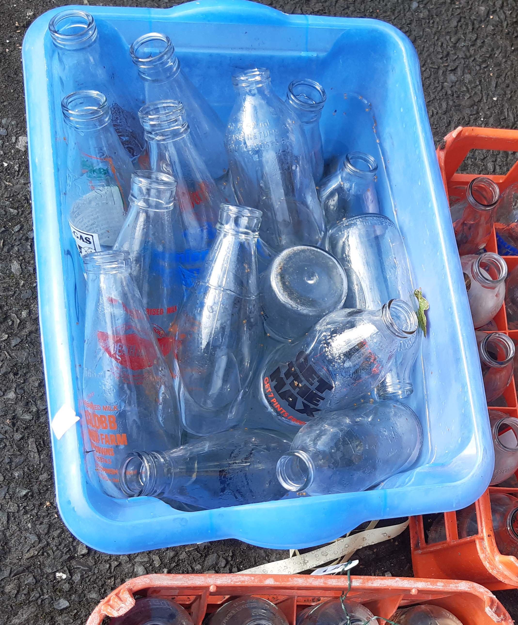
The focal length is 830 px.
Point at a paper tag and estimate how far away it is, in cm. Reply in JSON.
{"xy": [335, 568], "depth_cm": 88.1}
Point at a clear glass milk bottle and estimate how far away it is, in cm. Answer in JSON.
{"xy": [273, 163], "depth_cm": 85.8}
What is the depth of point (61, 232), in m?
0.792
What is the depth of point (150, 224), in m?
0.783
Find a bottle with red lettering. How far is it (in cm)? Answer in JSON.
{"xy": [121, 372], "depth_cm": 76.7}
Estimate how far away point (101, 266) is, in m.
0.739
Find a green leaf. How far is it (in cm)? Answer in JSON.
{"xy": [421, 309], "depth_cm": 84.8}
